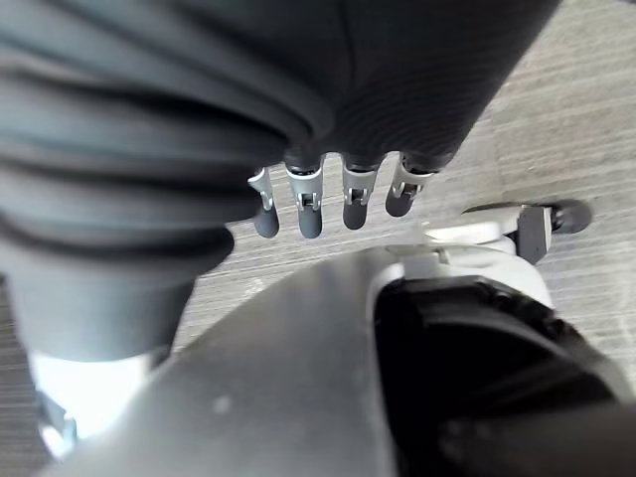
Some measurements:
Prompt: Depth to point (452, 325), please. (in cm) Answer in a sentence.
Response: Point (452, 325) is at a depth of 7.6 cm.

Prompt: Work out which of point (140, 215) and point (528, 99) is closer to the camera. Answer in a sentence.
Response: Looking at point (140, 215) and point (528, 99), what sits nearer the lens is point (140, 215).

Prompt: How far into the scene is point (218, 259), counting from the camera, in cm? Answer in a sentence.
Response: Point (218, 259) has a depth from the camera of 6.5 cm.

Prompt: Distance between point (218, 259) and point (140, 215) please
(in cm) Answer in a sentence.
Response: The distance of point (218, 259) from point (140, 215) is about 2.0 cm.

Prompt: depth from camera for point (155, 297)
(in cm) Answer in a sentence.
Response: Looking through the camera, point (155, 297) is about 6.4 cm away.

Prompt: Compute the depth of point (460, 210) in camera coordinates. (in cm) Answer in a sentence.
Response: The camera is separated from point (460, 210) by 53.7 cm.

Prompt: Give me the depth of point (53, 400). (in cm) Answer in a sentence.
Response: The distance from the camera to point (53, 400) is 10.1 cm.

